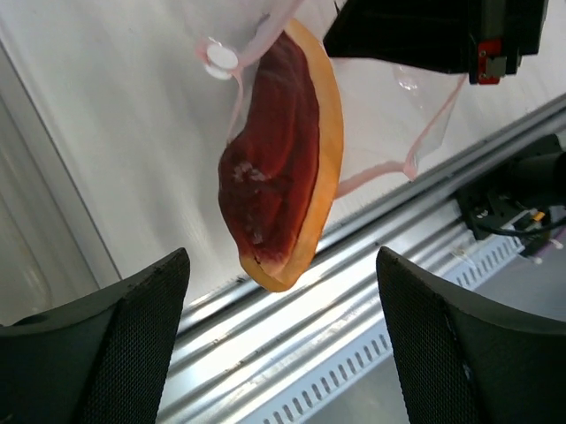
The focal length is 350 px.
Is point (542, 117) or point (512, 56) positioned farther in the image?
point (542, 117)

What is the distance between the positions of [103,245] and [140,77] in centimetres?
14.6

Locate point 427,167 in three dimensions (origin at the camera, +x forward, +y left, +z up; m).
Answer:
(0.409, -0.168, 0.051)

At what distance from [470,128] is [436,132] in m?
0.057

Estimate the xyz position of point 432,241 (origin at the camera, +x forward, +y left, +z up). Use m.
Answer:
(0.401, -0.171, -0.037)

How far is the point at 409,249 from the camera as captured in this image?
390mm

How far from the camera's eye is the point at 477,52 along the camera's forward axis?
0.136 metres

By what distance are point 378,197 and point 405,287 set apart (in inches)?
10.91

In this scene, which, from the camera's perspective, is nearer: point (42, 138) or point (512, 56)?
point (512, 56)

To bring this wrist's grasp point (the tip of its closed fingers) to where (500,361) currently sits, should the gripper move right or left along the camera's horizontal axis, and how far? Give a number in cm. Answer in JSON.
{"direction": "right", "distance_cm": 4.2}

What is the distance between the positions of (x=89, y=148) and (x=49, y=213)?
0.059m

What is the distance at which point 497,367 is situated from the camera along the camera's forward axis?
2.57 inches

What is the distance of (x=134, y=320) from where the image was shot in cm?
9.6

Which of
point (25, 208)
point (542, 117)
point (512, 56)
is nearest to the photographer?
point (512, 56)

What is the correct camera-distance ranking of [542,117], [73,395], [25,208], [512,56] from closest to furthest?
[73,395] < [512,56] < [25,208] < [542,117]

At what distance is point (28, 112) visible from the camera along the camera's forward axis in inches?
10.29

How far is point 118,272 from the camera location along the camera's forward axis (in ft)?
0.921

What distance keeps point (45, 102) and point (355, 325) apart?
13.54 inches

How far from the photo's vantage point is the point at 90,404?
7.5 cm

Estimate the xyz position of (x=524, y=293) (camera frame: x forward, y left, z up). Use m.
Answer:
(0.450, -0.315, -0.111)

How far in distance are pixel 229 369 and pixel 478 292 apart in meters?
0.312

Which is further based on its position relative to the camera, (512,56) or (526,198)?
(526,198)

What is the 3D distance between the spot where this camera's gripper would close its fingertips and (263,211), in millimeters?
62

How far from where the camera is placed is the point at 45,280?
0.857 feet

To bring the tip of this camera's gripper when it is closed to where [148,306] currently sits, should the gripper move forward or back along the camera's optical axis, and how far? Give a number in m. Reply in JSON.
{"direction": "back", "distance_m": 0.044}

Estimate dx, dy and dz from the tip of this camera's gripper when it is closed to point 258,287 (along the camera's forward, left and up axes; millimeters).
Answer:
(177, 24, -55)

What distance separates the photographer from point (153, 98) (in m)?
0.300
